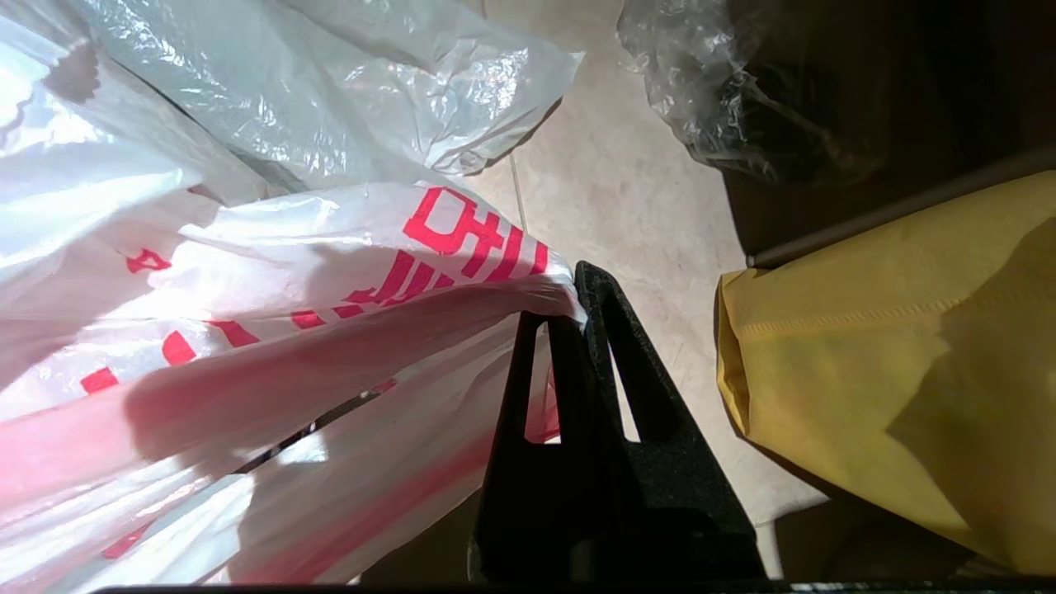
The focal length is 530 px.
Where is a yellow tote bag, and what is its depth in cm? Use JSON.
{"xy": [888, 337], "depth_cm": 35.7}
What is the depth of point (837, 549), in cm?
48.8
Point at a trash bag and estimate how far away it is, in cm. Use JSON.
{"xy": [764, 68], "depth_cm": 46.7}
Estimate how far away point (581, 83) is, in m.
0.509
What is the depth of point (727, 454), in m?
0.481
